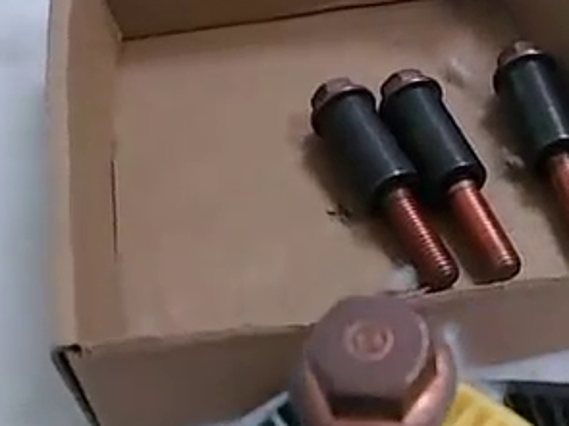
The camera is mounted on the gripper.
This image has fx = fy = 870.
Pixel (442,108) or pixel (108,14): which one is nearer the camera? Pixel (442,108).
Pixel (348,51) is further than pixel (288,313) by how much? About 2.4 in.
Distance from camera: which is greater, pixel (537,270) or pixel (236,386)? Pixel (537,270).
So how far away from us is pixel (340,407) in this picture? About 4.5 in.
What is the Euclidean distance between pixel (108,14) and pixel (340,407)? About 9.0 in.
